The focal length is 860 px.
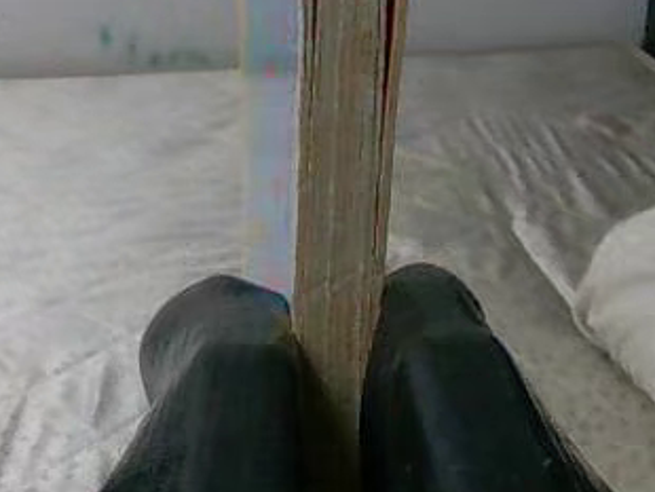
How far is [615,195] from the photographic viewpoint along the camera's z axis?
968 mm

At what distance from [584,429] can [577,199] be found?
0.37 meters

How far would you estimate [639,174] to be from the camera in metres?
1.01

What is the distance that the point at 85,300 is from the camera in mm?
800

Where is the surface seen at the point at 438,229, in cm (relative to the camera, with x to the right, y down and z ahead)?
(11.5, -1.7, 91.3)

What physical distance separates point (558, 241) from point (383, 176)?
2.739 feet

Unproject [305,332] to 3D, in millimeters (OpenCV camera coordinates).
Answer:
(-2, 8, 81)

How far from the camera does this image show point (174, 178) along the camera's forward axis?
1.03 metres

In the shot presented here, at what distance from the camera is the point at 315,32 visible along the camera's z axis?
0.255ft

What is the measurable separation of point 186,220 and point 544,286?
0.38 meters

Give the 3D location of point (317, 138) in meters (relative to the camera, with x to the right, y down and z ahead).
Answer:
(-0.001, -0.010, 0.079)

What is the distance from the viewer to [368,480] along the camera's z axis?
0.08m

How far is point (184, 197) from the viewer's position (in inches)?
38.83

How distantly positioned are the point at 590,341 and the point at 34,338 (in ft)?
1.56

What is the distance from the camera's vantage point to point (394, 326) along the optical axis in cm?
8.0

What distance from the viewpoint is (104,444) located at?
628mm
